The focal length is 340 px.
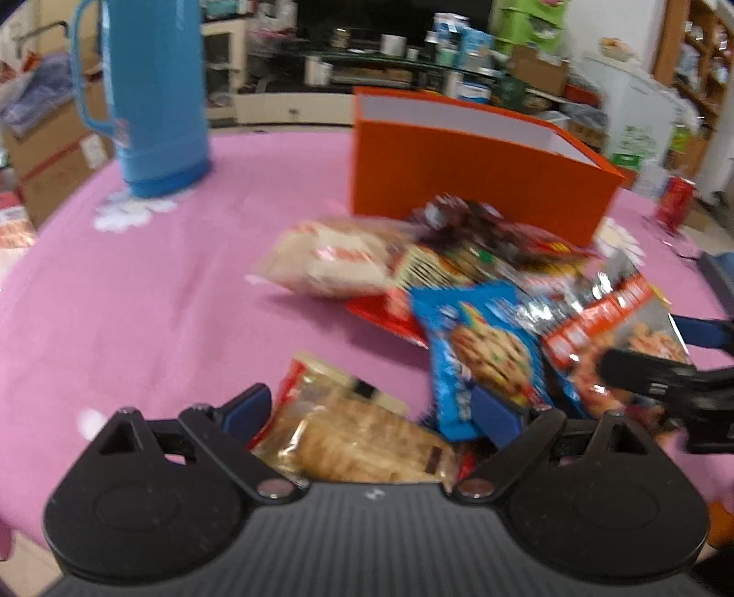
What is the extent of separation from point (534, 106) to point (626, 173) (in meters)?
0.681

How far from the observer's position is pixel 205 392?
18.5 cm

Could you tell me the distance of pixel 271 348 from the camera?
0.704 feet

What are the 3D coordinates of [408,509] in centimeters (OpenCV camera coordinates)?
(0.5, 3.7, 5.4)

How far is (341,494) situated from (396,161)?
0.275 meters

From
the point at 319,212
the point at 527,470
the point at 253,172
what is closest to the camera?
the point at 527,470

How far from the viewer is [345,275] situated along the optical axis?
20.9cm

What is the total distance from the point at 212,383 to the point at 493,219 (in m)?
0.237

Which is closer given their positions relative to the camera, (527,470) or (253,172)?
(527,470)

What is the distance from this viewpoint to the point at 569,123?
4.573ft

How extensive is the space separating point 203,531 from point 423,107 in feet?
1.506

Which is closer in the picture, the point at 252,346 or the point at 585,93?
the point at 252,346

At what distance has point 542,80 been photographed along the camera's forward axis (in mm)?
1349

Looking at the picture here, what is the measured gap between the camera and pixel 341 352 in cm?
21.9

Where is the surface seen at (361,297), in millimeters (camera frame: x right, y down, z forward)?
(-11, -5, 218)

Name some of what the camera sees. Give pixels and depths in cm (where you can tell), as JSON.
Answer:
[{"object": "clear bread packet", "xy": [363, 436]}, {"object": "blue cookie packet", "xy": [482, 354], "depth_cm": 16.7}, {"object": "open orange box", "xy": [482, 179], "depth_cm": 29.0}, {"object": "tall blue thermos flask", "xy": [156, 97], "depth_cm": 26.2}, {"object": "red can", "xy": [675, 202]}]

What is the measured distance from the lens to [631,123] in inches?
52.85

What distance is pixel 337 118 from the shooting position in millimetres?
1415
